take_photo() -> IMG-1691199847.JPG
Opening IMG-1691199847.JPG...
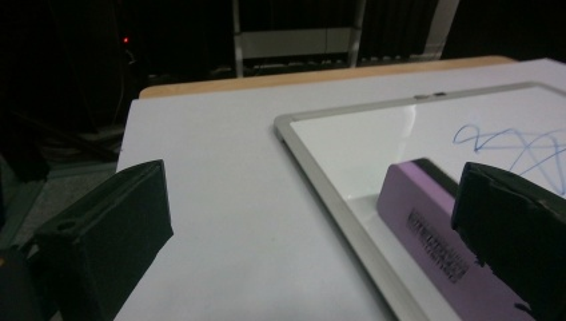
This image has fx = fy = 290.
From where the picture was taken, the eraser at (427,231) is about 17.7 cm away.
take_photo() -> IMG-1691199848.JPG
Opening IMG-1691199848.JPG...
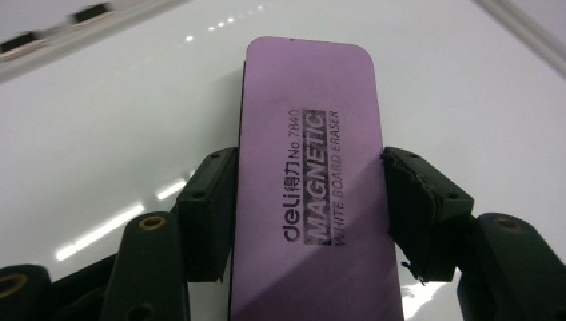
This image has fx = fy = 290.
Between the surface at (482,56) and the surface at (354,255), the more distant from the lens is the surface at (482,56).
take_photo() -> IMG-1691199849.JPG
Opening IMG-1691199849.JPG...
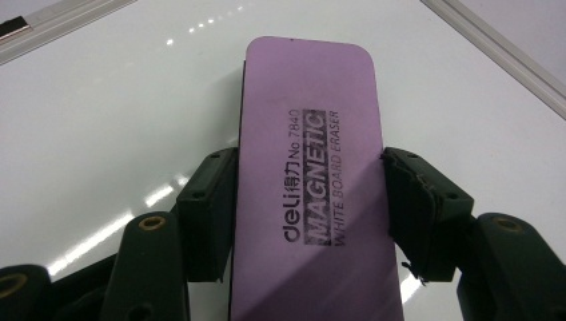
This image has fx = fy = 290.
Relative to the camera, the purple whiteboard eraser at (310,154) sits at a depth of 8.9 cm.
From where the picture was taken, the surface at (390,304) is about 7.7 cm away.
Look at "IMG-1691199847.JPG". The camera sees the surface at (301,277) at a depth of 19.0 cm.
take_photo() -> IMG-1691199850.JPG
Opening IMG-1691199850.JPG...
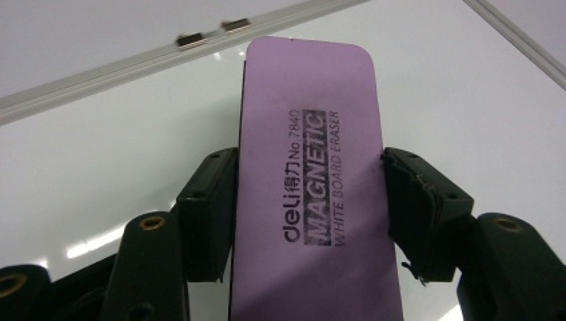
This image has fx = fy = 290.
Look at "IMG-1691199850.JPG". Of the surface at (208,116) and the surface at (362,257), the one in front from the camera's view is the surface at (362,257).
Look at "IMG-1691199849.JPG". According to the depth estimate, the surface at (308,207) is 8.3 cm from the camera.
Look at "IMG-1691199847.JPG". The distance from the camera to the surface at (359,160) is 28.5 cm.
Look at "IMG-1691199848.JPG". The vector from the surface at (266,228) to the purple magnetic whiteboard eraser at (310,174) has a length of 2.0 cm.
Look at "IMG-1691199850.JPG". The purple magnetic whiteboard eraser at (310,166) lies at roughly 8.7 cm from the camera.
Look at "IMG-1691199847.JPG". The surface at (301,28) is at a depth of 176.9 cm.
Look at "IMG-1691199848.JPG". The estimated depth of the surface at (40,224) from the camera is 11.1 cm.
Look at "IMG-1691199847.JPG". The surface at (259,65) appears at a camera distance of 190.1 cm.
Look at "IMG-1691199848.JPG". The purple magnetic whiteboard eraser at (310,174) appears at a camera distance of 8.7 cm.
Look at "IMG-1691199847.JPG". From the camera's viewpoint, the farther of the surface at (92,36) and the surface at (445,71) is the surface at (92,36).
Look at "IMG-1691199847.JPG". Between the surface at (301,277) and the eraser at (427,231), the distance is 8.5 cm.
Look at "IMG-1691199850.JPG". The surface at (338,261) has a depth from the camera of 7.9 cm.
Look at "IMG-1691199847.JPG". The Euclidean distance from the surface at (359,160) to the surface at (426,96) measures 19.7 cm.
